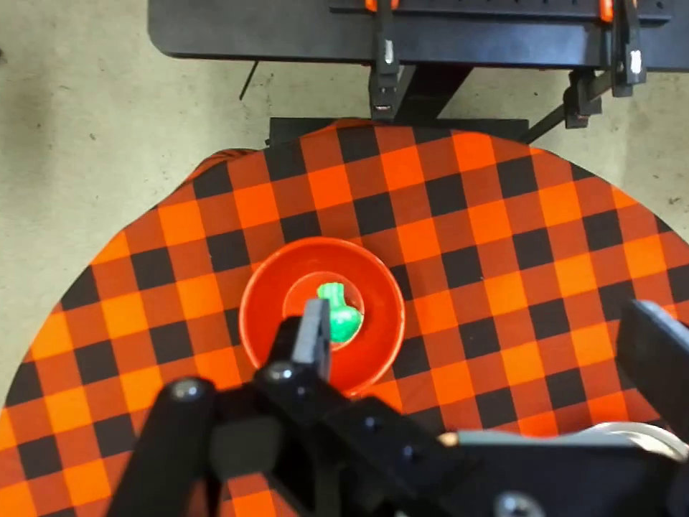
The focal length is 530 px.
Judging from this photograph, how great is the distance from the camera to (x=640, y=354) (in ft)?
0.47

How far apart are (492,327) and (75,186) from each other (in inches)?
47.00

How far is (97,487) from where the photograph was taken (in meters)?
0.59

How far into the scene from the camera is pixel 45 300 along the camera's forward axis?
1.40 meters

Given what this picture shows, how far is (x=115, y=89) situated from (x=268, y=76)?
38.8 centimetres

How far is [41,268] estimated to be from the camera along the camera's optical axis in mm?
1392

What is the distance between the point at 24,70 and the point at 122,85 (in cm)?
24.4

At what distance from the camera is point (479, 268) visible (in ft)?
1.89

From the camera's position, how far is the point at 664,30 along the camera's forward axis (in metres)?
0.46

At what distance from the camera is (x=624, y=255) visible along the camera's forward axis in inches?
22.39

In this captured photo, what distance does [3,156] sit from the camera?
54.28 inches

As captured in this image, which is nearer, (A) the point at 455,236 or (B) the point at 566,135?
(A) the point at 455,236

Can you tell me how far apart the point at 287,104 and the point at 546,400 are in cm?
102.0

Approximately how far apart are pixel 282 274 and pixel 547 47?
335 millimetres

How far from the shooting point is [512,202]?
0.57 m

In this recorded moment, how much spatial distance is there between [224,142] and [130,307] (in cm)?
85.2

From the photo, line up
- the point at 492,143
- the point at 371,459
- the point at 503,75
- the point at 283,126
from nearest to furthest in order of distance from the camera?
the point at 371,459, the point at 492,143, the point at 283,126, the point at 503,75

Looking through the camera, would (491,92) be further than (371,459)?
Yes

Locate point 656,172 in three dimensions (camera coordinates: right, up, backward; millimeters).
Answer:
(785, 216, -1285)

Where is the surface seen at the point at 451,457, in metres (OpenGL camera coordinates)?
(0.017, -0.032, -0.084)

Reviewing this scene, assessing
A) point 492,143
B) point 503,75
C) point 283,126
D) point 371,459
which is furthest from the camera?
point 503,75

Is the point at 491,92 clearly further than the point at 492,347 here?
Yes

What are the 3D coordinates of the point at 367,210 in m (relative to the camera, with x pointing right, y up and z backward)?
(0.026, 0.053, -0.581)
